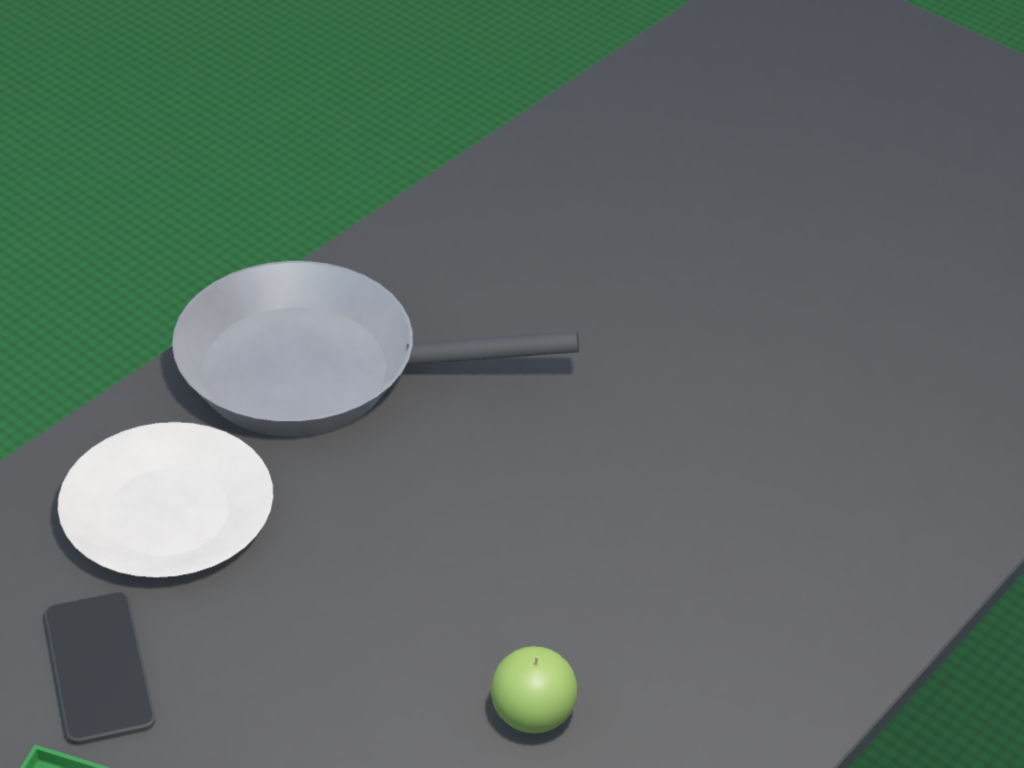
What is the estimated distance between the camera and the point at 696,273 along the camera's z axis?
221.6 cm

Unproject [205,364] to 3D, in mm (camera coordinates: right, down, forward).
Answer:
(-312, -20, 2073)

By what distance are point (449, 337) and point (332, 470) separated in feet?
0.740

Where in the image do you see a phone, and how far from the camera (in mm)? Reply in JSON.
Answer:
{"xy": [99, 668], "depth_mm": 1780}

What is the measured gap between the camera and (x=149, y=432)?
197.6 cm

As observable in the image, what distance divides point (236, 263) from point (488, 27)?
34.30 inches

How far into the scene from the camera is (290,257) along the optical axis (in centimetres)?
354.8

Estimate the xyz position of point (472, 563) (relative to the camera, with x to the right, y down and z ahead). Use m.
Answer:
(-0.037, 0.167, 1.897)

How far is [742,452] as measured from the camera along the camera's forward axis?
2.018m

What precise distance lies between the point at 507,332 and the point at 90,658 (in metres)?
0.583

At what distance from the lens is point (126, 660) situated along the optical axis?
1787 millimetres

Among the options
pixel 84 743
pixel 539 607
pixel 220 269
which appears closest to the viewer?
pixel 84 743

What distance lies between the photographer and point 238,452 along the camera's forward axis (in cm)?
196.3

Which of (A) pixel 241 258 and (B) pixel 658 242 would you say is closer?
(B) pixel 658 242

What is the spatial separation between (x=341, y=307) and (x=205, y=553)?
36.3cm

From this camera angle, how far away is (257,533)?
74.10 inches

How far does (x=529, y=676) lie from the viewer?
171.9 cm
